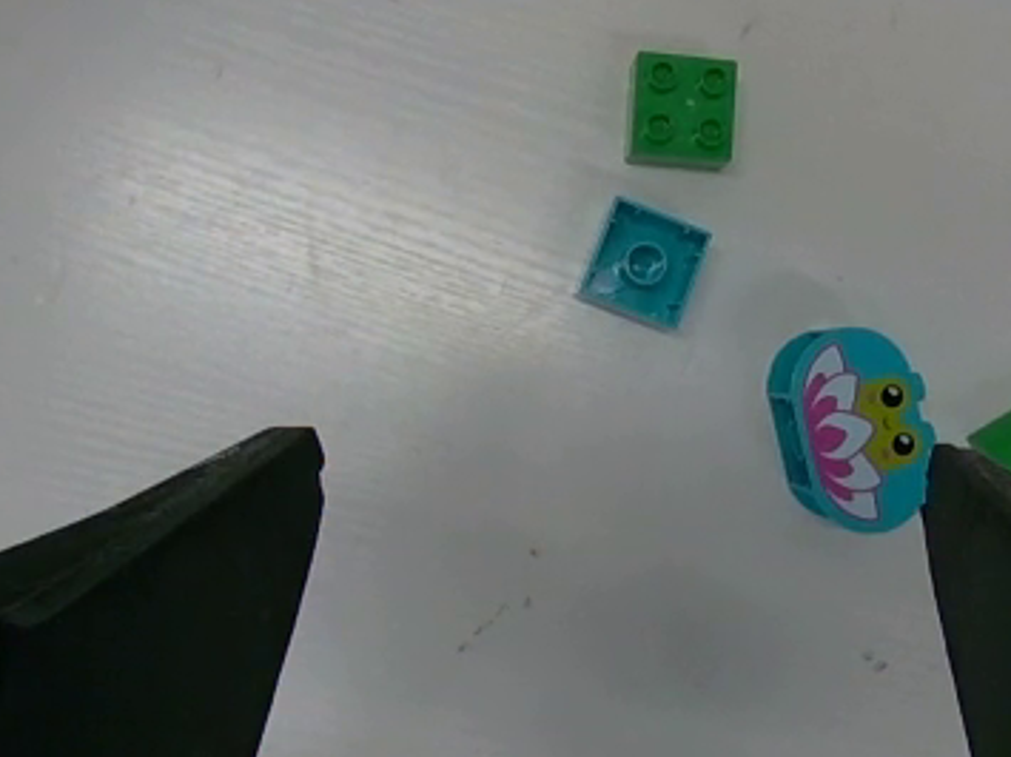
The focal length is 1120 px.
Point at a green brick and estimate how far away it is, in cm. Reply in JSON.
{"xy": [682, 98], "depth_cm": 34.3}
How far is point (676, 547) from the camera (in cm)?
35.7
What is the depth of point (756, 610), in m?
0.361
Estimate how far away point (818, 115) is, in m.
0.368
